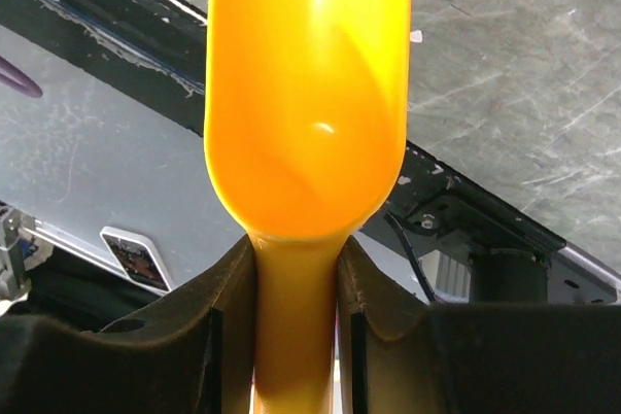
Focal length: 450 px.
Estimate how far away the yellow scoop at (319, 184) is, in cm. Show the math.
True size ≈ 5.1 cm
Opposite edges: (212, 180), (391, 187)
Size in the image = √((391 − 212)² + (187 − 180)²) = 179 px
Distance from the camera = focal length × true size / size in the image = 450 × 5.1 / 179 = 12.8 cm
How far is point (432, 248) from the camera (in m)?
0.42
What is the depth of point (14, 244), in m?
0.76
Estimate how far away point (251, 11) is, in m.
0.12
